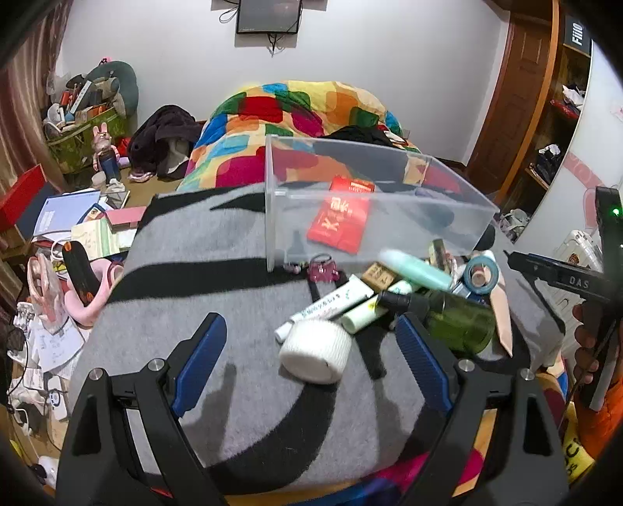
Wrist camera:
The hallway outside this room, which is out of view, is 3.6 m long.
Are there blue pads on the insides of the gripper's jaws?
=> Yes, both jaws have blue pads on their inner sides.
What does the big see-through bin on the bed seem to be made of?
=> Clear plastic
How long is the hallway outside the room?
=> The hallway is 3.6 m long.
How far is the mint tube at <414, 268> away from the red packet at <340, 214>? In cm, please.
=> 7.7 centimetres
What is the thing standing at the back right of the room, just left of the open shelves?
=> It is a brown door.
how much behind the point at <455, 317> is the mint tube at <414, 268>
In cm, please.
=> 5.0 centimetres
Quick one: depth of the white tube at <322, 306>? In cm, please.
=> 16.8 centimetres
